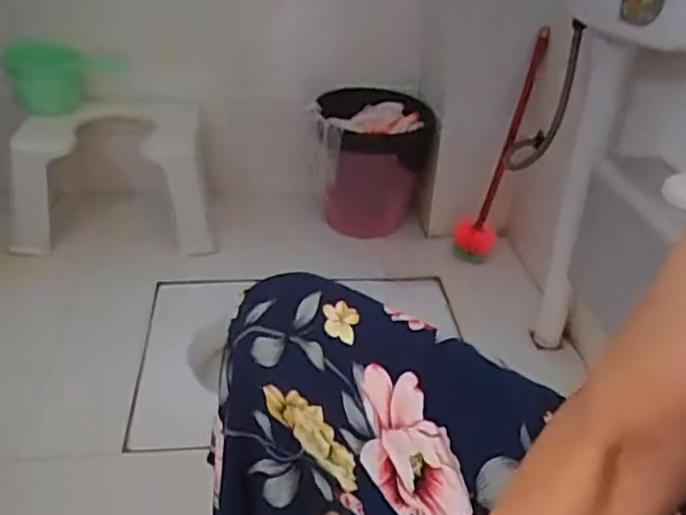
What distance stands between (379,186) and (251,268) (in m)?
0.399

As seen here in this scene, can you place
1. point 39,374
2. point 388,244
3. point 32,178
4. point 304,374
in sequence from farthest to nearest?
point 39,374, point 388,244, point 32,178, point 304,374

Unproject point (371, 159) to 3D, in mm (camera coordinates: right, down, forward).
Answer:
(61, -210, 1435)

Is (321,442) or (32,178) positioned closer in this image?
(321,442)

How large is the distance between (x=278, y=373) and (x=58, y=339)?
1.451 m

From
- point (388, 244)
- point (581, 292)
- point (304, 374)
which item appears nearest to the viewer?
point (304, 374)

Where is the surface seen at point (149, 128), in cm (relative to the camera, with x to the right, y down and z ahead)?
(-40.2, -26.8, 141.9)

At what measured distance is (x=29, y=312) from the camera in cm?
167.7

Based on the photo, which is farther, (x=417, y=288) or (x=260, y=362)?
(x=417, y=288)

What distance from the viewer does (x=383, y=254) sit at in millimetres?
1633

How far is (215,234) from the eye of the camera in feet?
5.102

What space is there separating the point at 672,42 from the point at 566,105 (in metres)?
0.373

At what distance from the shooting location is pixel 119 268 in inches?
64.46

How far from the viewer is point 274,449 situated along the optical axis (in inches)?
20.14

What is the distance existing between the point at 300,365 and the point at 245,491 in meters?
0.133

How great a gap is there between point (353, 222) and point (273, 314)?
107.3 cm

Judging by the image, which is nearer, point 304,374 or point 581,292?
point 304,374

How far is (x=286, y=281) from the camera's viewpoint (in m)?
0.520

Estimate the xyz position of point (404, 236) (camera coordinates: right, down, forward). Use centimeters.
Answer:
(14.8, -5.1, 160.6)

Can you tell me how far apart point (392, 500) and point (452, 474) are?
4.8 cm

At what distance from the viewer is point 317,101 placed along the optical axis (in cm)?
148.7

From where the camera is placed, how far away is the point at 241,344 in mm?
507

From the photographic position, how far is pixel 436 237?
1.593 m
